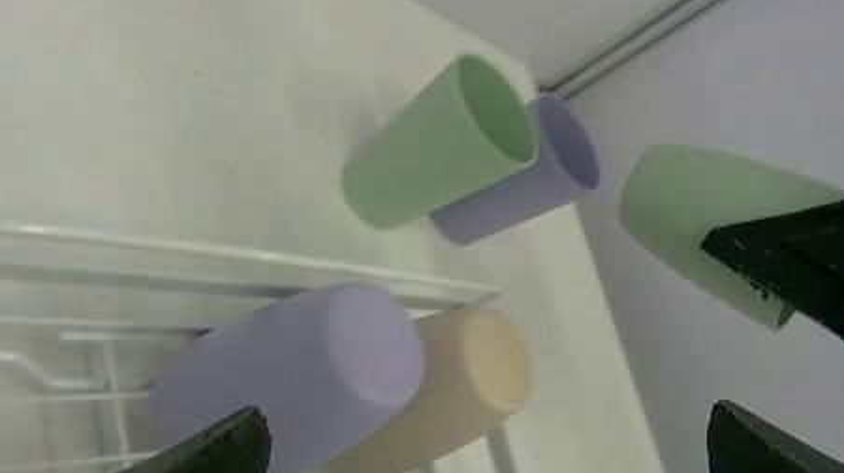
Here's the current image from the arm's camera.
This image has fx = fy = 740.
Query: To place a cup beside the purple cup seen at x=331, y=357 on the side away from the mouth-up green cup seen at x=465, y=136, should it go left or right of the purple cup seen at x=331, y=357 in the image?
Result: left
Query: Printing this photo line by line beginning at the top, would the mouth-up green cup seen at x=465, y=136 start printing earlier than the beige cup seen at x=476, y=381?
Result: yes
Query: In a horizontally flipped copy of this photo, which side of the purple cup seen at x=331, y=357 would the mouth-up green cup seen at x=465, y=136 be on: right or left?
Result: left
